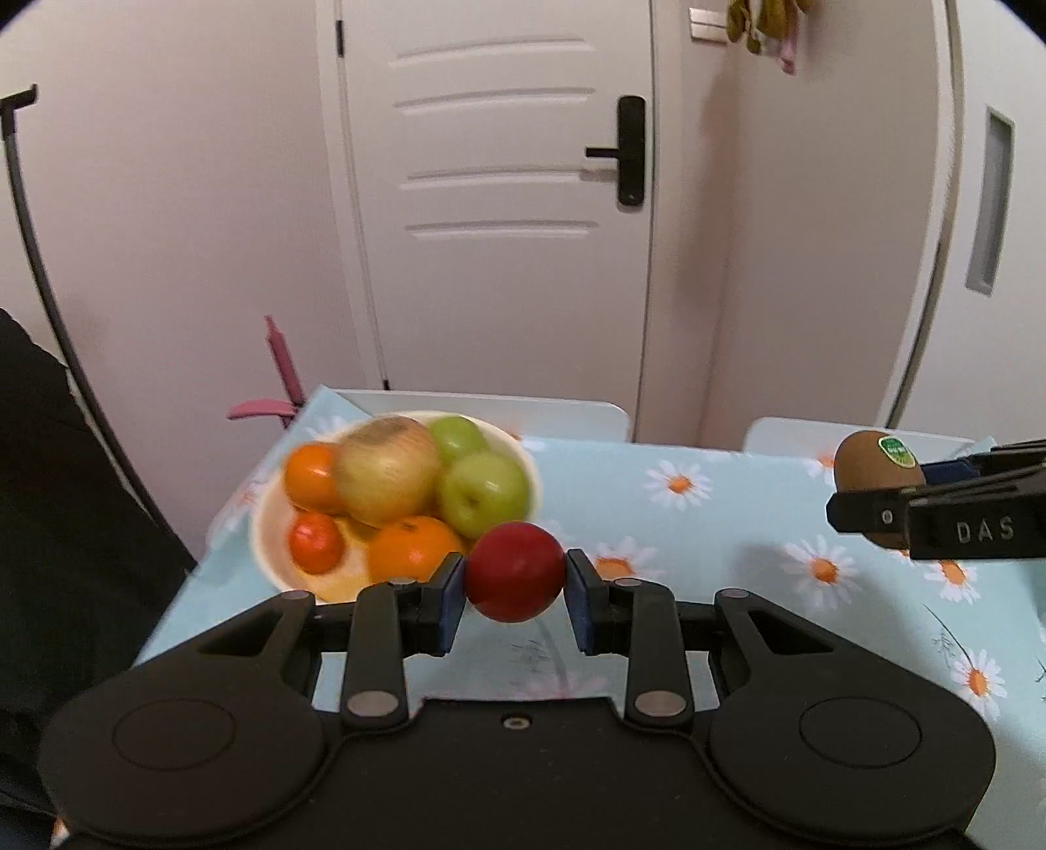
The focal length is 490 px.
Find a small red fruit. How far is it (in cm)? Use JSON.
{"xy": [515, 571], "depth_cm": 13.6}
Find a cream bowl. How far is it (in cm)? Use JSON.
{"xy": [272, 543], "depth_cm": 29.5}
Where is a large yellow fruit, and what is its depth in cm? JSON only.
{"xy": [388, 478], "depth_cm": 27.0}
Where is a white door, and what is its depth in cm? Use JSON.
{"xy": [497, 197], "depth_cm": 107.8}
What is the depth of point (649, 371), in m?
1.291
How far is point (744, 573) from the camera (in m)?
0.290
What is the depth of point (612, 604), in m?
0.107
